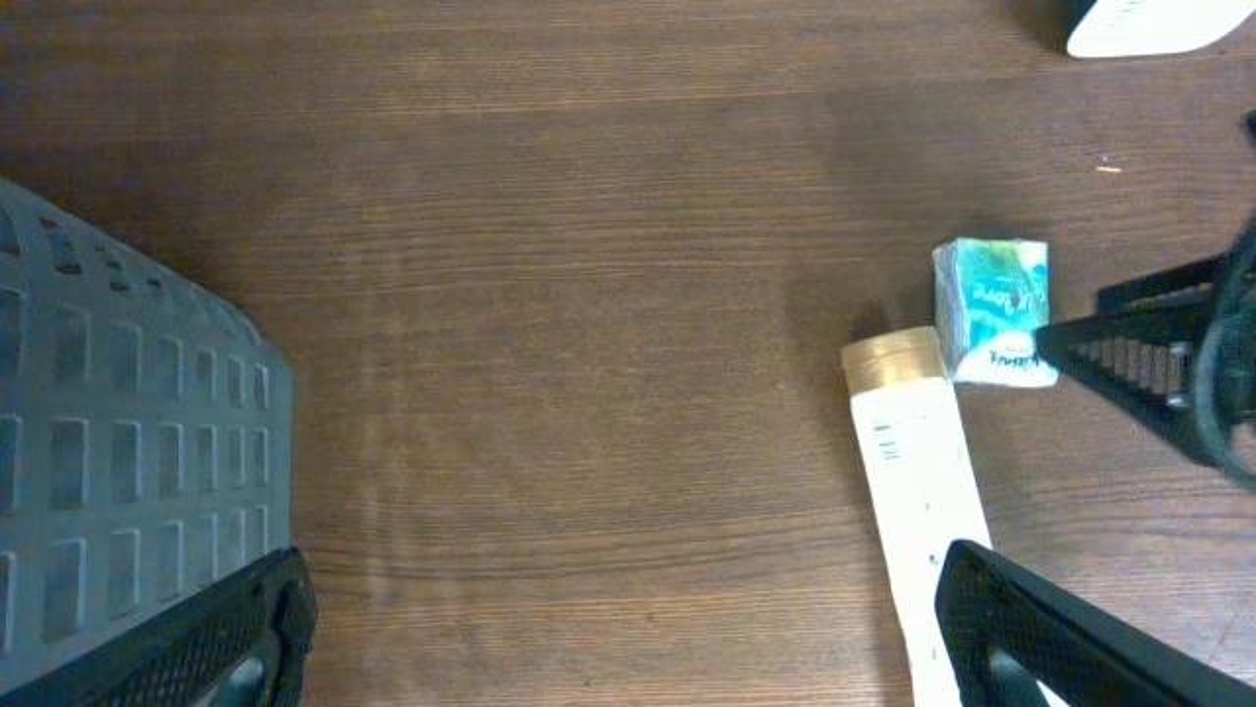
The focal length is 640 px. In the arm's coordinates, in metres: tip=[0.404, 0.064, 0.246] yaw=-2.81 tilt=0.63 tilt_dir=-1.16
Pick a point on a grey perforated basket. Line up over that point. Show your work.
Grey perforated basket: at (146, 381)
Where the gripper would land: (651, 497)
Error right in the image ≈ -0.175 m
Error up in the image ≈ 0.043 m
Image right, in the arm's axes = (cos(yaw), sin(yaw)) = (cos(-2.81), sin(-2.81)) = (-0.946, -0.326)
Image up, in the arm's axes = (-sin(yaw), cos(yaw)) = (0.326, -0.946)
Move = error right × image right + error up × image up = -0.175 × (-0.946, -0.326) + 0.043 × (0.326, -0.946) = (0.180, 0.016) m
Goal = tip + move = (0.404, 0.064) + (0.180, 0.016) = (0.584, 0.080) m
Length of the move = √(0.180² + 0.016²) = 0.181 m
Lined up already (within 0.02 m)? 0.181 ≥ 0.02, so no
